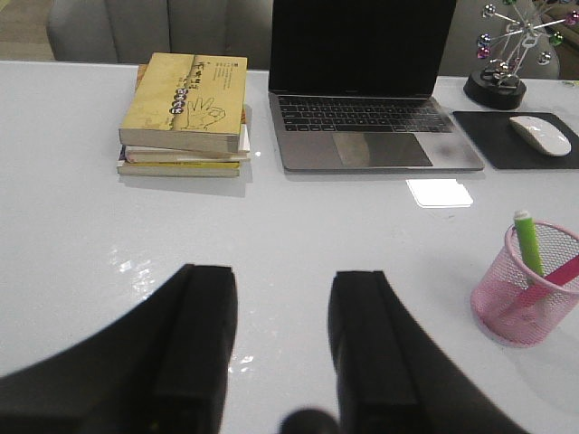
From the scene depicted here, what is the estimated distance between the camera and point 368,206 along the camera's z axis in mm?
579

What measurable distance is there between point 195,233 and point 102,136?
22.8cm

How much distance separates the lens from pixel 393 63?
0.764 meters

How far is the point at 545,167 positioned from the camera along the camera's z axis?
2.282 ft

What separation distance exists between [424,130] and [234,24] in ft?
1.704

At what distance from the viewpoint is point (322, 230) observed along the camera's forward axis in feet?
1.763

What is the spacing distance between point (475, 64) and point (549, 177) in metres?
0.444

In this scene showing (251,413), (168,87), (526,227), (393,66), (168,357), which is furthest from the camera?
(393,66)

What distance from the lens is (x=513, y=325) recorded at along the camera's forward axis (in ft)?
1.423

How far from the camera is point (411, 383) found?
7.6 centimetres

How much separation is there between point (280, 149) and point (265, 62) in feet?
1.486

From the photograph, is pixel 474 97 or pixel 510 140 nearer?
pixel 510 140

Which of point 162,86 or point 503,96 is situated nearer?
point 162,86

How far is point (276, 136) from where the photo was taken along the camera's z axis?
0.660 metres

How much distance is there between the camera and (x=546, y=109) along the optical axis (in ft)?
2.777

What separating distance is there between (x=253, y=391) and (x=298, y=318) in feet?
0.276

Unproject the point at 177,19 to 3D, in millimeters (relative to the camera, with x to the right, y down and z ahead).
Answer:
(-249, -393, 988)

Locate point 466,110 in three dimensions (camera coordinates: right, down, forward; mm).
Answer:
(319, -156, 809)

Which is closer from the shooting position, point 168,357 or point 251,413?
point 168,357

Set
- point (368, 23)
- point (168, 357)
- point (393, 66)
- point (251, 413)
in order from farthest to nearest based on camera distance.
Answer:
point (393, 66) → point (368, 23) → point (251, 413) → point (168, 357)

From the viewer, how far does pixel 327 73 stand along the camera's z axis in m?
0.755

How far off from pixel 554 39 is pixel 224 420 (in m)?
0.825

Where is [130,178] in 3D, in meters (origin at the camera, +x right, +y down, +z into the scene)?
(-0.202, -0.023, 0.565)
